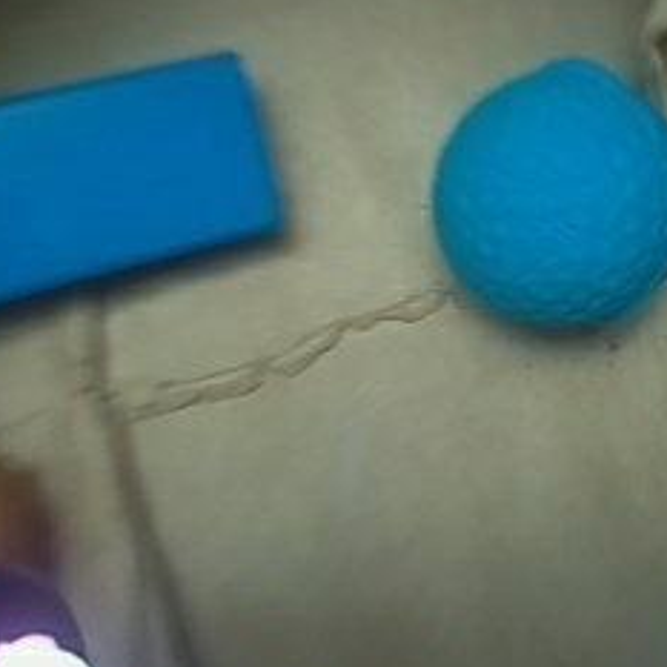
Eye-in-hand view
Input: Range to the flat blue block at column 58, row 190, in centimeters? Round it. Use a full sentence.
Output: The camera sees the flat blue block at column 58, row 190 at a depth of 14 cm.
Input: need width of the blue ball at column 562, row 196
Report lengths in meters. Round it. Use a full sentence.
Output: The physical width of the blue ball at column 562, row 196 comes out to 0.04 m.
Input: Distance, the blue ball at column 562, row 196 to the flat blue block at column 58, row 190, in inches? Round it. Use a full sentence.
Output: The vector from the blue ball at column 562, row 196 to the flat blue block at column 58, row 190 has a length of 3 in.
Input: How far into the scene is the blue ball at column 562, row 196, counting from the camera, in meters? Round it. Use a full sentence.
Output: The blue ball at column 562, row 196 lies at roughly 0.14 m from the camera.
